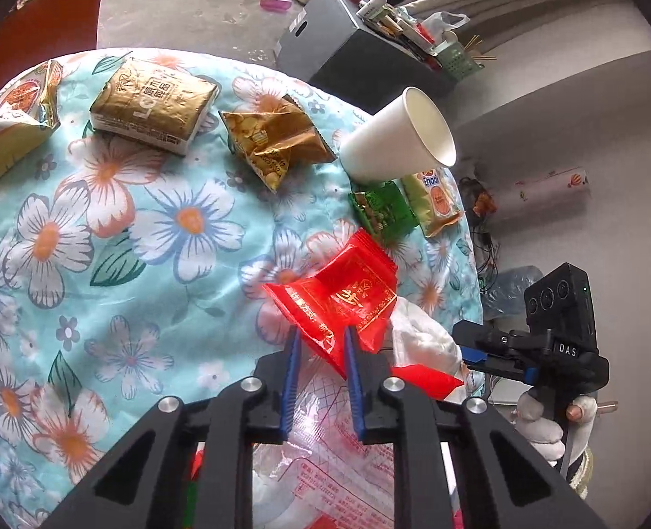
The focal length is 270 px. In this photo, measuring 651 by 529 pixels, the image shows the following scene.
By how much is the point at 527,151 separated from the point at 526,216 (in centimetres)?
38.4

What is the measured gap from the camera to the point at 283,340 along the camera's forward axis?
160mm

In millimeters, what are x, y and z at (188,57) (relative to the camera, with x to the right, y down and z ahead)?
(-113, -172, 154)

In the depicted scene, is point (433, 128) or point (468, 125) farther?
point (468, 125)

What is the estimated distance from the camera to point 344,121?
9.22 inches

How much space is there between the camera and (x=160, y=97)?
0.118 metres

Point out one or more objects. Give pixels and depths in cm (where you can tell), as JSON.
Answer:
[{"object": "green wrapper", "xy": [382, 209], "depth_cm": 21.9}, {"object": "floral tabletop", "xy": [114, 260], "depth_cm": 10.9}, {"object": "paper cup", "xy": [400, 136], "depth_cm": 17.1}, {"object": "red wrapper", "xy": [344, 296]}]

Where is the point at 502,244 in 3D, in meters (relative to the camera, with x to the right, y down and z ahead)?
(1.090, -0.124, 1.415)

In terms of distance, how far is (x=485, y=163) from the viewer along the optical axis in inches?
52.76

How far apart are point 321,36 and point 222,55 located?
0.372 meters

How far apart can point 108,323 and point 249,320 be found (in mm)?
80

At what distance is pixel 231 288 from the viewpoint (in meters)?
0.145

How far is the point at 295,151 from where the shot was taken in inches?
6.77

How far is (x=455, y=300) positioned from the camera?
0.922 ft

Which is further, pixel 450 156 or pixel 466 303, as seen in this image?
pixel 466 303

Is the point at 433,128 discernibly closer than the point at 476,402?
No

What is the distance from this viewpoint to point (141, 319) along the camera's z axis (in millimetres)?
113

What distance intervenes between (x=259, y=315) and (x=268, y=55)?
110.8 centimetres
